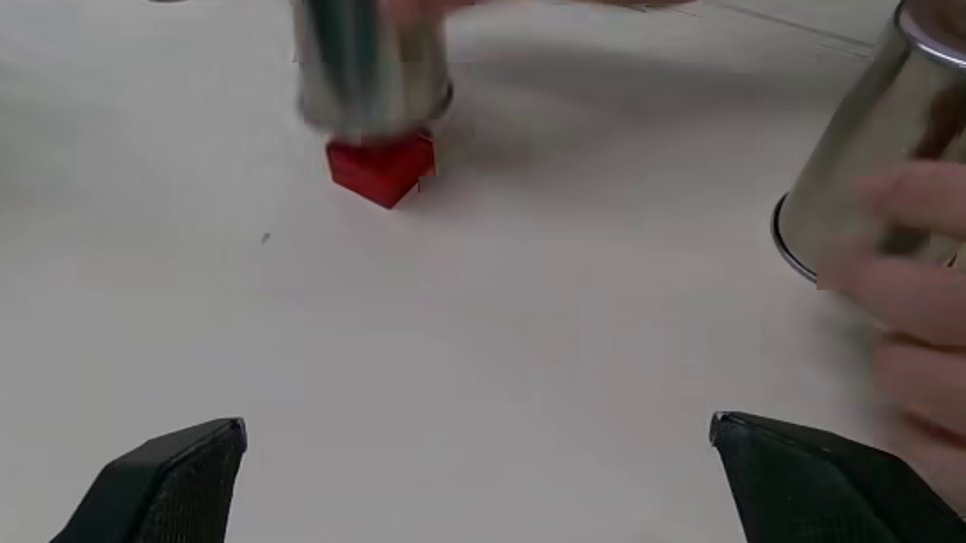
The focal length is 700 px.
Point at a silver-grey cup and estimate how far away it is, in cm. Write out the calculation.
Location: (372, 77)
Opposite edges: (298, 48), (442, 37)
Size in pixels = √((442 - 298)² + (48 - 37)²) = 144 px
Actual size ≈ 5.1 cm
Depth = focal length × actual size / size in pixels = 700 × 5.1 / 144 = 24.8 cm
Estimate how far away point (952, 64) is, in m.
0.187
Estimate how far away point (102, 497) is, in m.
0.072
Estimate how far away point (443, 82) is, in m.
0.261
